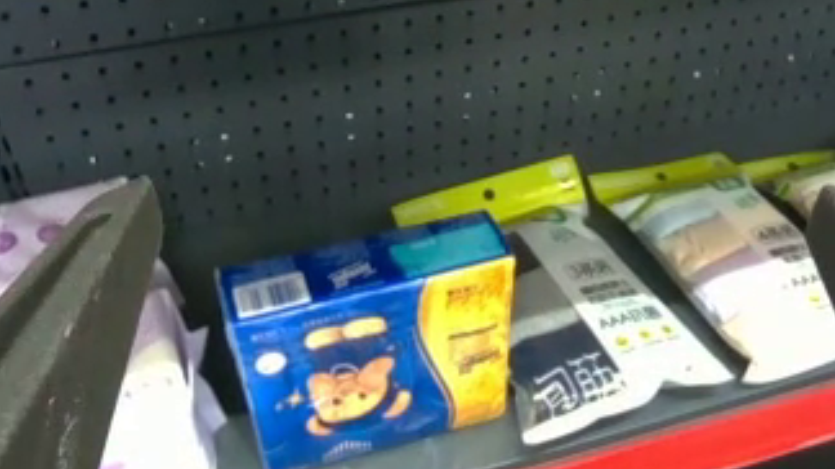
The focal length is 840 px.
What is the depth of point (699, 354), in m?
0.561
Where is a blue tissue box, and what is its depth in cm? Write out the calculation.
Pixel: (367, 338)
Opposite edges: (240, 376), (508, 309)
Size in the image = √((508 − 240)² + (376 − 309)²) = 276 px
True size ≈ 15.6 cm
Distance from the camera = focal length × true size / size in the image = 840 × 15.6 / 276 = 47.5 cm
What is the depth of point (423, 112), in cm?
67.2
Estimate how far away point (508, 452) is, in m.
0.535
